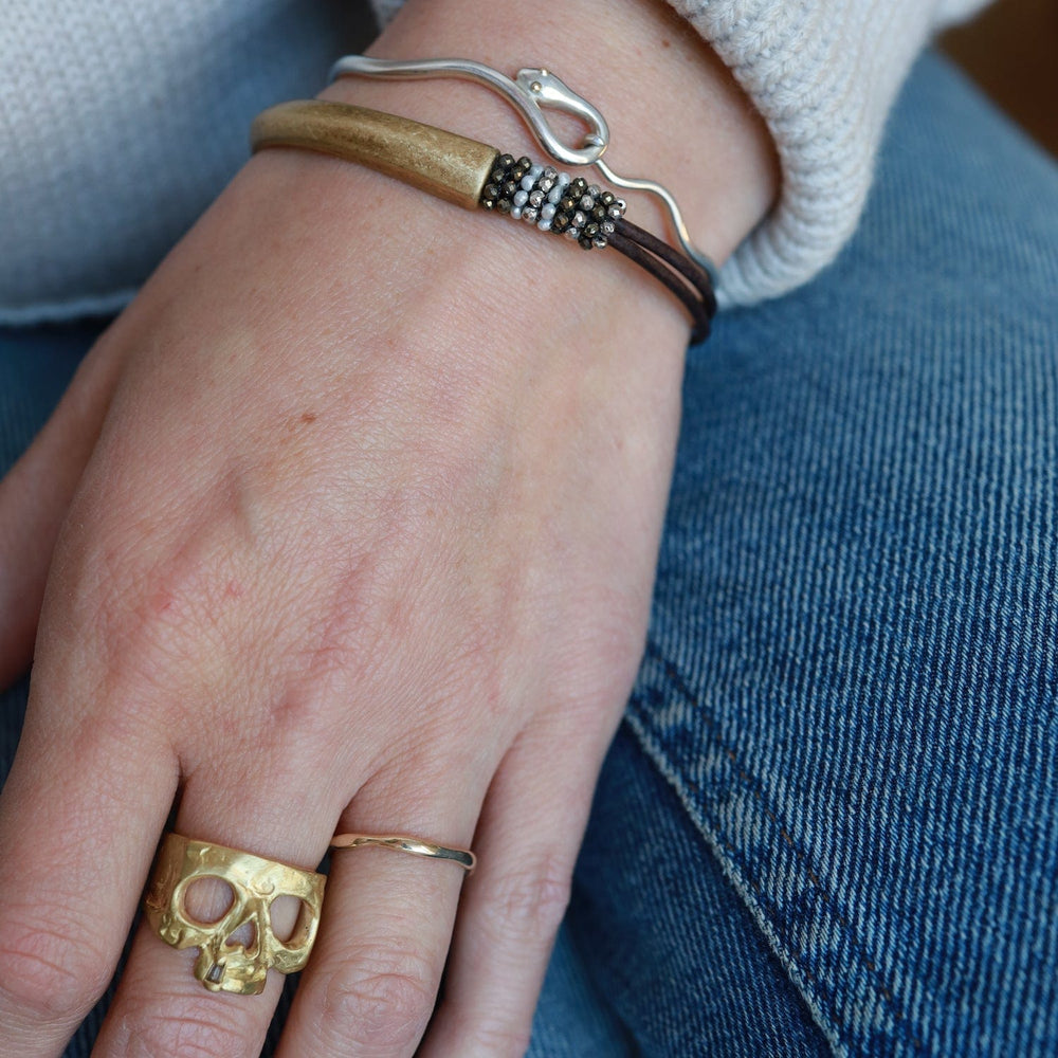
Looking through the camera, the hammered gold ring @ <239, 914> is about 18.3 centimetres away.
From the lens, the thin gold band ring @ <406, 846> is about 19.2 centimetres away.
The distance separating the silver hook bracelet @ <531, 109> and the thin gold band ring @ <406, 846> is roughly 9.6 centimetres.
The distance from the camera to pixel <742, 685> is 21.0 centimetres.
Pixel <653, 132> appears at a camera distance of 20.8 centimetres.
